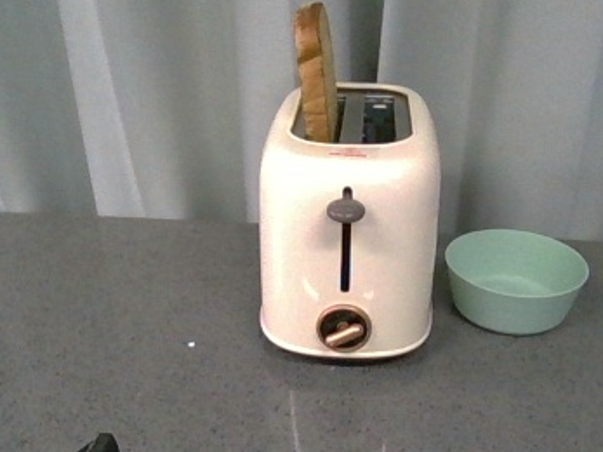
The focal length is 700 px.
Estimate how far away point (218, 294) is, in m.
0.634
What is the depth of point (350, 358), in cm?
53.8
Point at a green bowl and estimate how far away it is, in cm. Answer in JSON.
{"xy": [523, 298], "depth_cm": 54.3}
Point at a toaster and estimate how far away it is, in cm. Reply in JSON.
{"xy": [350, 207], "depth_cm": 44.4}
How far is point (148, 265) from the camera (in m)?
0.686
